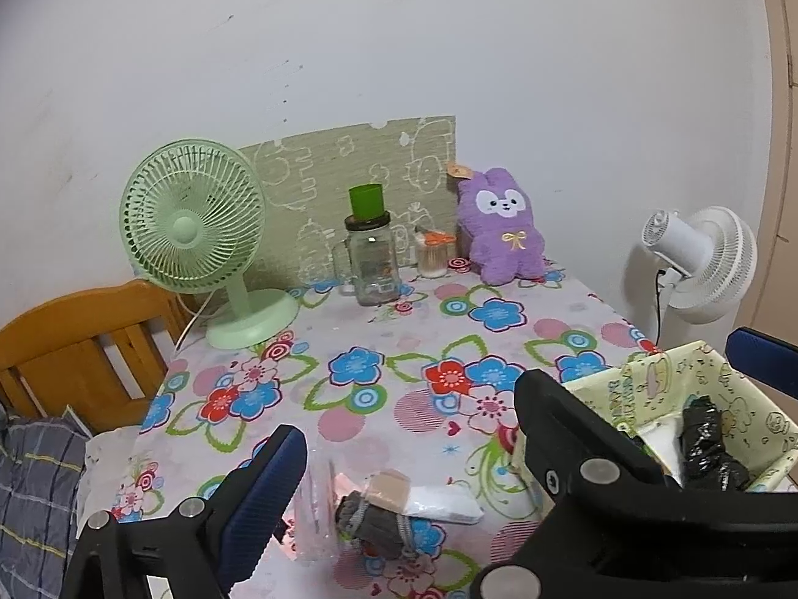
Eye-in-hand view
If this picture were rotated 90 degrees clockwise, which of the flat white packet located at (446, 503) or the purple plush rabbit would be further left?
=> The flat white packet
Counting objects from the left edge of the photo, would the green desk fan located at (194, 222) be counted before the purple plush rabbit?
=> Yes
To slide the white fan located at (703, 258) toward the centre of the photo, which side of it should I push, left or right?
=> Right
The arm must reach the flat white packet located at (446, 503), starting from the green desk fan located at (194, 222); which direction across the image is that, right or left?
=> Right
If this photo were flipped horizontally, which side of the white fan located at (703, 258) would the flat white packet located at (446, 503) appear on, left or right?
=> Right
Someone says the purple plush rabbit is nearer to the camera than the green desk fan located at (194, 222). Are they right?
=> No
